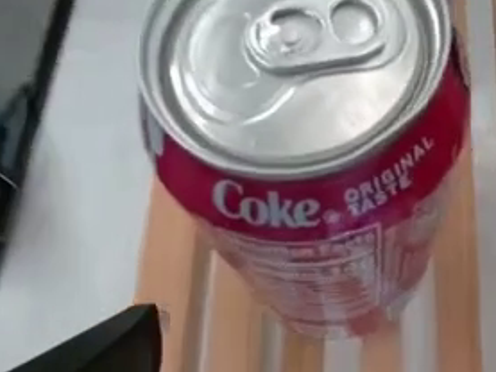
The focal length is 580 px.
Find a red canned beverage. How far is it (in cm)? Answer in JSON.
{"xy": [307, 86], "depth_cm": 9.3}
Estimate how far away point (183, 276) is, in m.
0.213
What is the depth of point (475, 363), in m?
0.196
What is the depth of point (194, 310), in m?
0.210
